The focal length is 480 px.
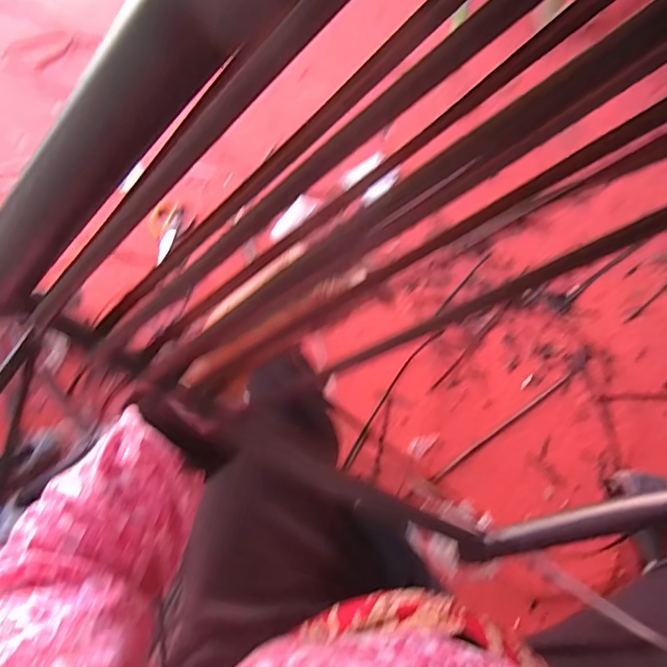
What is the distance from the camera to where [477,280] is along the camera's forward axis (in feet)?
3.84

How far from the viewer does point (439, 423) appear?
3.198 ft

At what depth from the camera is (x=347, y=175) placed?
1314mm

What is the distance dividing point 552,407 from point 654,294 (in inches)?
17.05

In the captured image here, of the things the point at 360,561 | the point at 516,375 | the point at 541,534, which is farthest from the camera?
the point at 516,375

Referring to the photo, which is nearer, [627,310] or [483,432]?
[483,432]

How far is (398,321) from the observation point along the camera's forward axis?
43.86 inches

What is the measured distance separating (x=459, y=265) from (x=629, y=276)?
42.5 cm

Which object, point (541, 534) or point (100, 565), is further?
point (541, 534)

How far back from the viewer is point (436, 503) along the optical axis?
48.6cm

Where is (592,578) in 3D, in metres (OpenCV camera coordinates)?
(0.461, 0.436, 0.860)

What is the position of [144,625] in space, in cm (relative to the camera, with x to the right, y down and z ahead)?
(-13.4, 20.7, 34.3)

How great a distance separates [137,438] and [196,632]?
231mm

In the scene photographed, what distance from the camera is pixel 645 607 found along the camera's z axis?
0.65 metres

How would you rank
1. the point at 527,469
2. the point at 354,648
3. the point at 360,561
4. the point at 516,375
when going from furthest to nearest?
the point at 516,375, the point at 527,469, the point at 360,561, the point at 354,648

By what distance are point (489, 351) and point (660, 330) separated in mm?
428

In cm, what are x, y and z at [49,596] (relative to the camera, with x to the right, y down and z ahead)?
(-17.5, 16.2, 29.9)

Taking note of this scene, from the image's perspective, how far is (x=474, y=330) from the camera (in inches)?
43.29

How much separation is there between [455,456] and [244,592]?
0.58m

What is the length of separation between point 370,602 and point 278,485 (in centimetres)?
13.9

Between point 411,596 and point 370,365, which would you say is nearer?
point 411,596

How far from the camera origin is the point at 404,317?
1117 millimetres

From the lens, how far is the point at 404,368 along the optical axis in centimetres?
103.4
